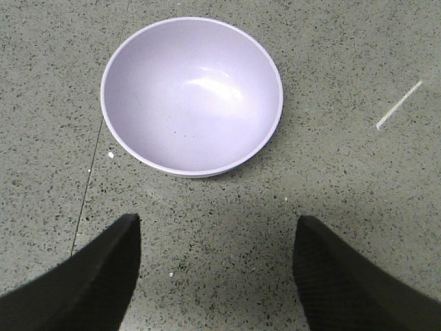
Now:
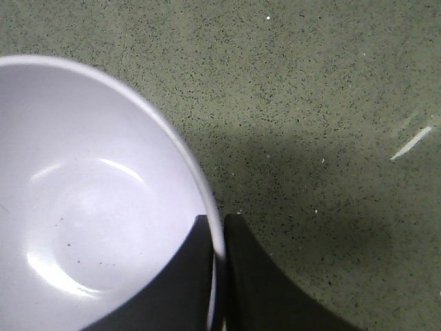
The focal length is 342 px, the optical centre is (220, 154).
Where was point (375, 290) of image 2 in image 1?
[389, 179]
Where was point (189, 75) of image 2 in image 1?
out of view
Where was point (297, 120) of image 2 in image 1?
[315, 27]
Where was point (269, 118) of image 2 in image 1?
[288, 23]
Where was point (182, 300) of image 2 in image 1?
on the gripper
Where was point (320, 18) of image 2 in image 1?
out of view
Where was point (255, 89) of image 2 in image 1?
out of view
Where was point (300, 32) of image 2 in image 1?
out of view
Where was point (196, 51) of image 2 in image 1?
out of view
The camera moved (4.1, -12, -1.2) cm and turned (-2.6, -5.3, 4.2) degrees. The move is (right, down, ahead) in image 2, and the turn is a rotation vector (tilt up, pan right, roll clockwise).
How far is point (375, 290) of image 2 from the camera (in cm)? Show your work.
Match in image 1: (389, 179)
Lens distortion: small
Corrected for the turn = (389, 179) rotated by (2.6, 5.3, -4.2) degrees = (431, 150)
Parallax in y = 150 - 290 = -140 px
Pixels from centre = 150 - 154 = -4 px
Depth = (focal length * move down - pixels from centre * move ahead) / parallax = (342 * (-12) - (-4) * (-1.2)) / (-140) = (-4104 - 4.8) / (-140) = -4108.8 / (-140) = 29.3 cm
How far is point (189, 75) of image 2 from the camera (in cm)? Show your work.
Match in image 1: out of view, so can't triangulate
Depth by eye ≈ 37.4 cm
